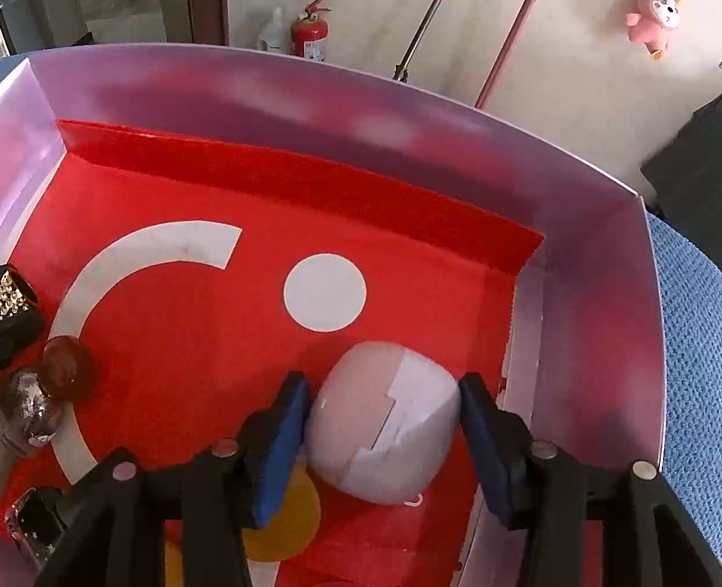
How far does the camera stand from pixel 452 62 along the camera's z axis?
100.0 cm

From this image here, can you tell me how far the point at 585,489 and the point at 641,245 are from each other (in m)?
0.083

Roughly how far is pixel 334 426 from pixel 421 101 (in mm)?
104

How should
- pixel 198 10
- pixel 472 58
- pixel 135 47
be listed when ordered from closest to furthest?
pixel 135 47
pixel 198 10
pixel 472 58

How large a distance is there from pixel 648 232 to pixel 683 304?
157 millimetres

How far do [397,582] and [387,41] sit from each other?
4.310ft

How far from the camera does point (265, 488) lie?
68 millimetres

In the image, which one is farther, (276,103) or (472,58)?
(472,58)

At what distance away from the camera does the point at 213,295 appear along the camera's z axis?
0.447 feet

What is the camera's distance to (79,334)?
0.396 ft

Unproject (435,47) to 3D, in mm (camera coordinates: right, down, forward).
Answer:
(235, -816, 965)

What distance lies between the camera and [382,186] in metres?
0.131

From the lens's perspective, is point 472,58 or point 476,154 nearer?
point 476,154

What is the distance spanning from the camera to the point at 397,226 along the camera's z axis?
146 mm

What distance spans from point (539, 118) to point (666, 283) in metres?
1.181

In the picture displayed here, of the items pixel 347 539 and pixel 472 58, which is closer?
pixel 347 539

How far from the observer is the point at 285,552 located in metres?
0.088

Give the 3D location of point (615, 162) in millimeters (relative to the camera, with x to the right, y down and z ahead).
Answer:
(999, -520, 1089)

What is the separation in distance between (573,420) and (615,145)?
1.414m

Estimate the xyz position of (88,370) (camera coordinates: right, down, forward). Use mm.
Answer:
(-106, 30, 107)

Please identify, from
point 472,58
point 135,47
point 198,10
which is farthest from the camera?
point 472,58

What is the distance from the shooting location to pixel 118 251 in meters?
0.136

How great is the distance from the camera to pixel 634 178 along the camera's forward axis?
1.104 meters
